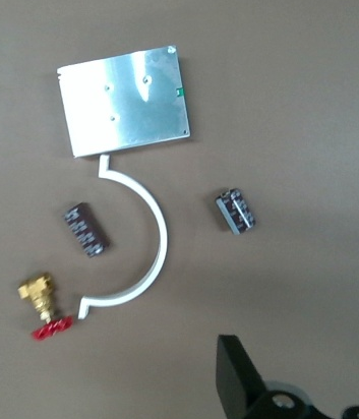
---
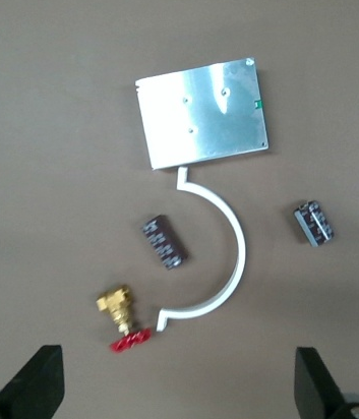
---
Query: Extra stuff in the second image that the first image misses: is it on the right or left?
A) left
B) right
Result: A
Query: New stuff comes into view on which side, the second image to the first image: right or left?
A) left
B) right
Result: B
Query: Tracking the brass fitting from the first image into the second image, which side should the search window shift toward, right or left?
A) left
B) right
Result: B
